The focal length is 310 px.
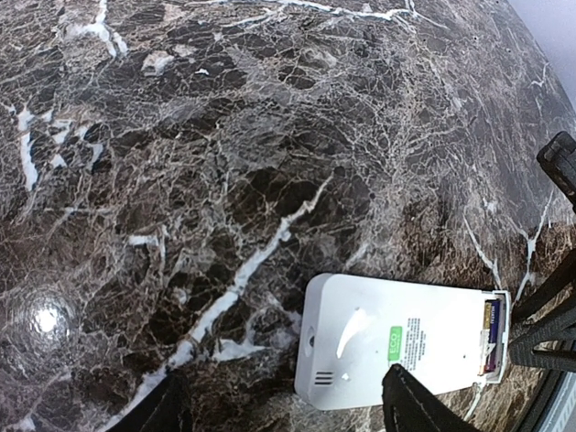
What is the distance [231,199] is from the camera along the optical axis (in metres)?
0.125

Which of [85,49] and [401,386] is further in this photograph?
[85,49]

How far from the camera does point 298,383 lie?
11.0 cm

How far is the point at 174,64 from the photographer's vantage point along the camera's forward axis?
0.128 metres

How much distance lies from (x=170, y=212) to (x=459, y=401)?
7.52 inches

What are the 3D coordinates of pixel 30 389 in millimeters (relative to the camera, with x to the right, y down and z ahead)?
(-99, 67, 79)

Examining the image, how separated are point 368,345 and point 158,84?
0.464 ft

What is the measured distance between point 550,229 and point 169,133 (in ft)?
1.063

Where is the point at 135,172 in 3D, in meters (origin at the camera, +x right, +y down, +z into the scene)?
(-0.060, -0.017, 0.113)

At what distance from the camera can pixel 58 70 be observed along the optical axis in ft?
0.350

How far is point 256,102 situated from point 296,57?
0.040 m

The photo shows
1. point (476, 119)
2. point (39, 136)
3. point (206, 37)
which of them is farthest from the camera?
point (476, 119)

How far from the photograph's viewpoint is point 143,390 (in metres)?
0.097

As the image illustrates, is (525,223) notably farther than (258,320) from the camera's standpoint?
Yes

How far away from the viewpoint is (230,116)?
133 mm

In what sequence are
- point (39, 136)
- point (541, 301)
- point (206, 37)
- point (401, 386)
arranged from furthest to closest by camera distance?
point (541, 301) > point (206, 37) > point (39, 136) > point (401, 386)

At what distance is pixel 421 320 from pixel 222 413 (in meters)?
0.093

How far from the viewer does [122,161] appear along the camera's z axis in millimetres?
112

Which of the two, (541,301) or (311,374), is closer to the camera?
(311,374)

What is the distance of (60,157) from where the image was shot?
102mm

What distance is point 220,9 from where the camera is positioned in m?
0.144

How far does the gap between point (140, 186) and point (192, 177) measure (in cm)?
2.1

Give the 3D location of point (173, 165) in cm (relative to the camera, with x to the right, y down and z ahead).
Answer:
(-4.6, -2.0, 11.9)
